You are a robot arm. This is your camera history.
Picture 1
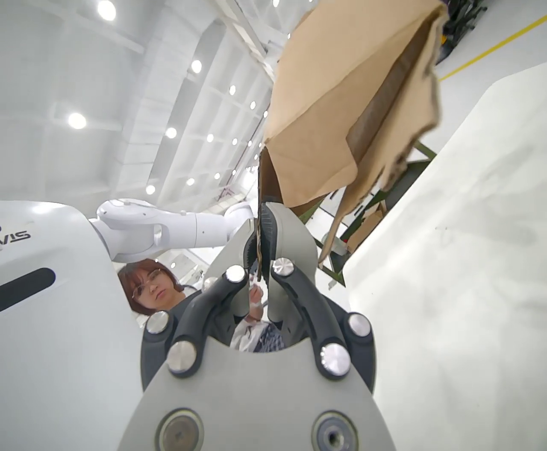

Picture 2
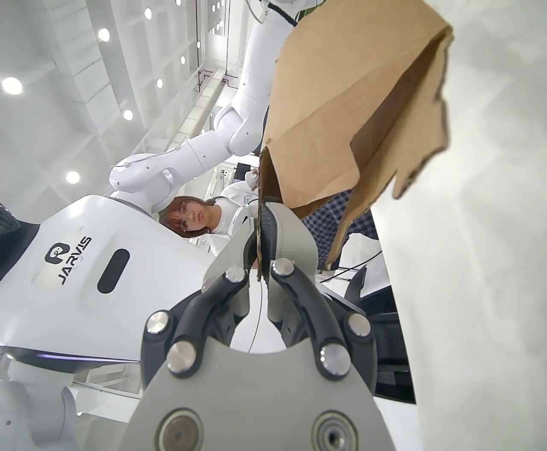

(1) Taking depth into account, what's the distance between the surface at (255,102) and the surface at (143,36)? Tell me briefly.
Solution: Roughly 5.742 m.
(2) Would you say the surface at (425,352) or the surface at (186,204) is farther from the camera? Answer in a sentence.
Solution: The surface at (186,204) is more distant.
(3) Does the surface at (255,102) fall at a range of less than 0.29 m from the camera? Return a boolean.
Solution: false
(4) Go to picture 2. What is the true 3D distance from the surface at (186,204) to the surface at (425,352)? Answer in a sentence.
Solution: My estimate is 0.841 m.
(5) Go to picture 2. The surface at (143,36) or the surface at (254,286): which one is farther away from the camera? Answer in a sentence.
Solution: I think the surface at (143,36).
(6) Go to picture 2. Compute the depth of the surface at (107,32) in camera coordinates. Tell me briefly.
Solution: Roughly 3.275 m from the viewpoint.
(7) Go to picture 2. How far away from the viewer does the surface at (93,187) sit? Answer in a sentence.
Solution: Its depth is about 3.839 m.
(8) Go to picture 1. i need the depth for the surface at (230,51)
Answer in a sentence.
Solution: The camera is 4.642 m from the surface at (230,51).
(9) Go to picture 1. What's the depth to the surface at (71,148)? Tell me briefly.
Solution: 3.176 m.
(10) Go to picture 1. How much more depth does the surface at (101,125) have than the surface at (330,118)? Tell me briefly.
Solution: Something like 3.277 m.
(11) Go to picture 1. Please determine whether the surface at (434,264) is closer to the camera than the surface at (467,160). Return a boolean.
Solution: true
